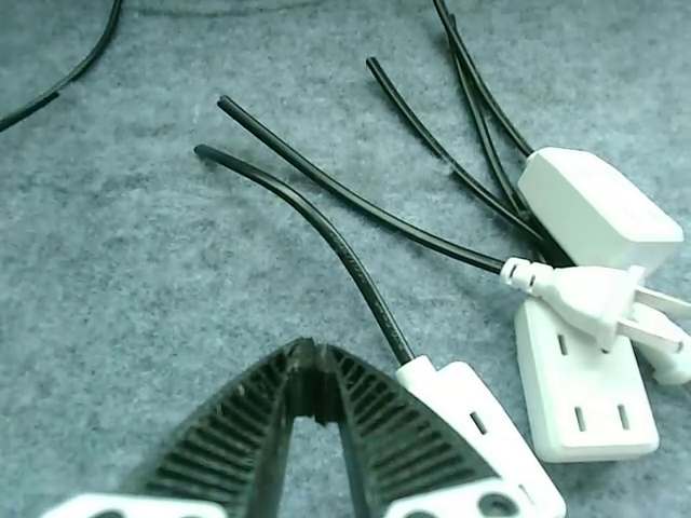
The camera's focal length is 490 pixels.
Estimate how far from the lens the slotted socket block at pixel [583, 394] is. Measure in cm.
14.4 centimetres
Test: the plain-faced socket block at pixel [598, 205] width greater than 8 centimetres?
no
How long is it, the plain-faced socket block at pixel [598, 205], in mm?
60 millimetres
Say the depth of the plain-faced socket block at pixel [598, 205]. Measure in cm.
15.5 centimetres
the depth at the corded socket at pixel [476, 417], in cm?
14.4 centimetres
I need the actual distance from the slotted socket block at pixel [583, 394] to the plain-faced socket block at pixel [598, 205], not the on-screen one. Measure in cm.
5.9 centimetres
